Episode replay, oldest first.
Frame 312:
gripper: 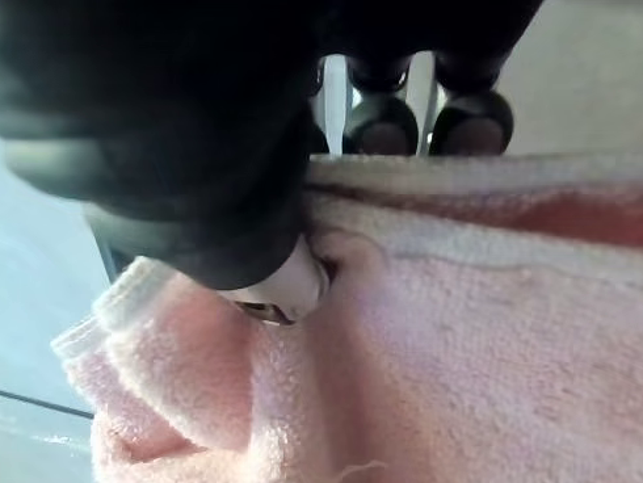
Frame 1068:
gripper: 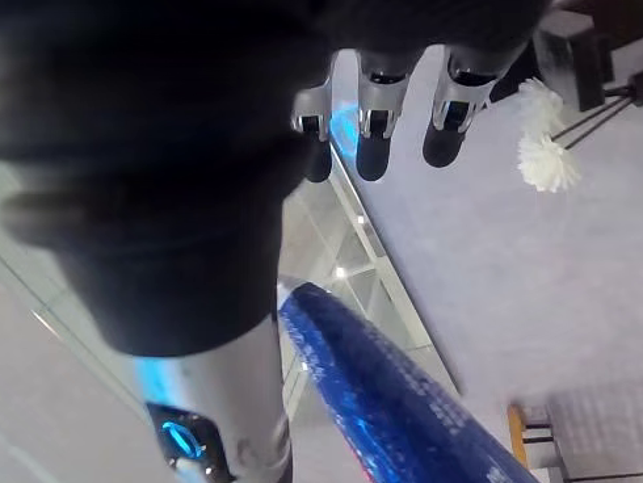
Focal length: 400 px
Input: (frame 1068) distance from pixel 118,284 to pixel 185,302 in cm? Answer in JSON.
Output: {"estimate_cm": 1.0}
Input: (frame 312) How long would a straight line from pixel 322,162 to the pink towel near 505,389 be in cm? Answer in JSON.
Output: {"estimate_cm": 8.4}
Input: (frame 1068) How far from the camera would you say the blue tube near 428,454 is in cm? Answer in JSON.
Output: {"estimate_cm": 10.5}
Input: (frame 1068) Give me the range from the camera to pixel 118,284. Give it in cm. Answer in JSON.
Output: {"estimate_cm": 6.0}
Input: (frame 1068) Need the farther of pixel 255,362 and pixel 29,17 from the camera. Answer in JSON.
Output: {"estimate": "pixel 255,362"}
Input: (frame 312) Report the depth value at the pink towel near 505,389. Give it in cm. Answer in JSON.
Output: {"estimate_cm": 11.3}
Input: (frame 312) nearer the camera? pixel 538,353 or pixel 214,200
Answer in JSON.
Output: {"estimate": "pixel 214,200"}
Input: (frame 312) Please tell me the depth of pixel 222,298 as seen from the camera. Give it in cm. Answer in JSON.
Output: {"estimate_cm": 9.8}
